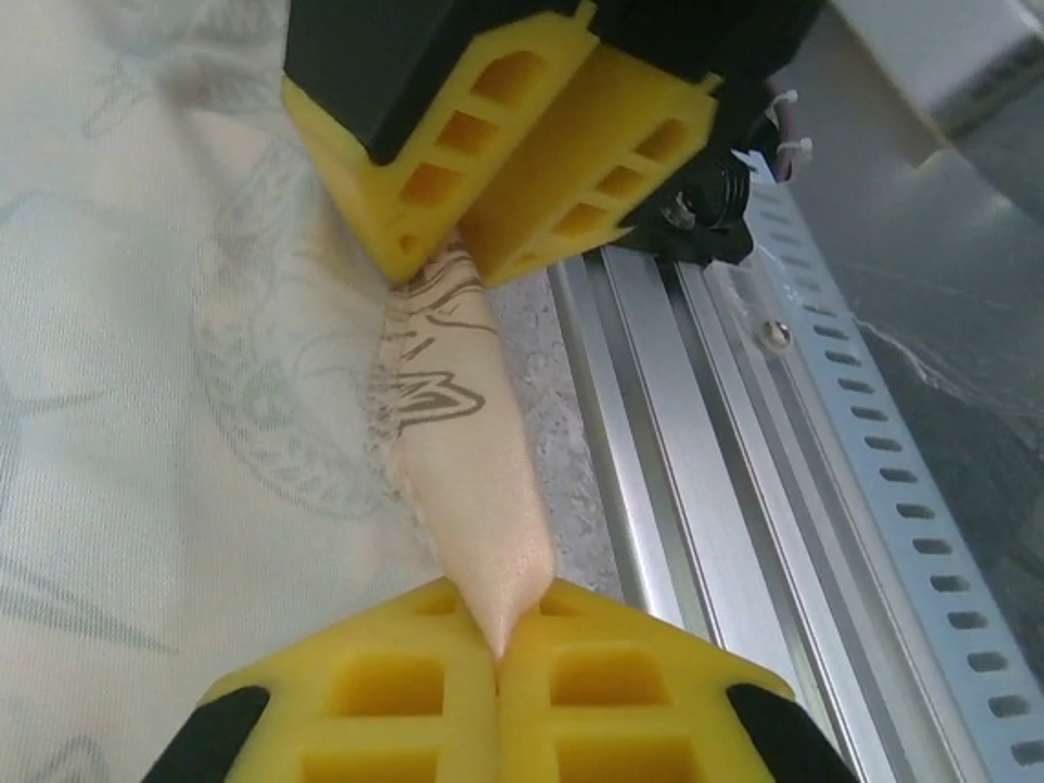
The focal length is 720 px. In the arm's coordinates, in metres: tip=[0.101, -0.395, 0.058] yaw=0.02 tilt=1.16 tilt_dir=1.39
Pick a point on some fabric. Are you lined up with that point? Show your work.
Fabric: pixel (141, 494)
Going straight down, the gripper lands at: (492, 615)
Error right in the image: about -0.047 m
Error up in the image: about 0.026 m
Image right, in the arm's axes = (cos(yaw), sin(yaw)) = (cos(0.02), sin(0.02)) = (1.000, 0.020)
Image up, in the arm's axes = (-sin(yaw), cos(yaw)) = (-0.020, 1.000)
Move = error right * image right + error up * image up = -0.047 * (1.000, 0.020) + 0.026 * (-0.020, 1.000) = (-0.048, 0.025) m
Goal = tip + move = (0.101, -0.395) + (-0.048, 0.025) = (0.053, -0.370) m
Length of the move = sqrt((-0.048)^2 + 0.025^2) = 0.054 m
Lined up (within 0.02 m)? 0.054 >= 0.02, so no
